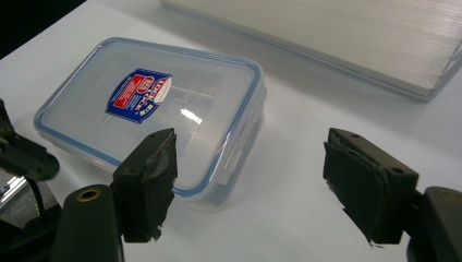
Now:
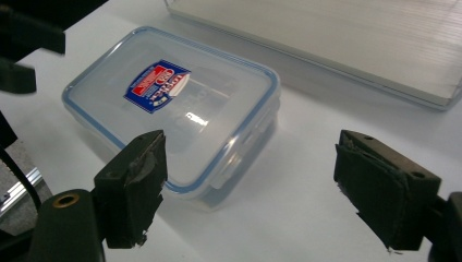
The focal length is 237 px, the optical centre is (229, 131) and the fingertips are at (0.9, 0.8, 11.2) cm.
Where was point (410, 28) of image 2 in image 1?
[398, 19]
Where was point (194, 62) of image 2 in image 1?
[173, 66]
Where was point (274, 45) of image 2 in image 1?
[261, 36]
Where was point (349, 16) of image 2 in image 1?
[339, 7]
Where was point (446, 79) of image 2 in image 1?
[429, 69]
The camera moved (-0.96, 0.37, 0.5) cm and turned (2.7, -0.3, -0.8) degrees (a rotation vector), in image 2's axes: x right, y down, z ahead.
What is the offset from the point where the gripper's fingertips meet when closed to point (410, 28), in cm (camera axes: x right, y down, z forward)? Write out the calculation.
Same point in image 1: (398, 19)
Lens distortion: small
Without the rotation = (398, 19) rotated by (-2.7, 0.3, 0.8) degrees = (398, 34)
Shift in x = 398 - 410 = -12 px
Pixels from centre = 398 - 229 = 169 px
Depth = (focal length · move right - pixels from centre · move ahead) / shift = (237 · (-0.96) - 169 · 0.5) / (-12) = (-227.52 - 84.5) / (-12) = -312.02 / (-12) = 26.0 cm
Right of the camera ≈ 20.0 cm
Down from the camera ≈ -11.4 cm
Offset = (right, down, depth) - fingertips = (20.0, -11.4, 26.0) - (0.9, 0.8, 11.2) = (19.1, -12.2, 14.8) cm
Is that point where the fingertips would close? no
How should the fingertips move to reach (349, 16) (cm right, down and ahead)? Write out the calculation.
Same point in image 1: (339, 7)
Lens distortion: small
Without the rotation = (339, 7) rotated by (-2.7, 0.3, 0.8) degrees = (340, 22)
Shift in x = 340 - 349 = -9 px, too small to triangulate
Depth by eye ≈ 27.9 cm
Right of the camera = (x - centre x) · depth / focal length = (349 - 229) · 27.9 / 237 = 14.1 cm
Down from the camera = (y - centre y) · depth / focal length = (16 - 131) · 27.9 / 237 = -13.5 cm
Offset = (right, down, depth) - fingertips = (14.1, -13.5, 27.9) - (0.9, 0.8, 11.2) = (13.2, -14.3, 16.7) cm
Is that point where the fingertips would close? no
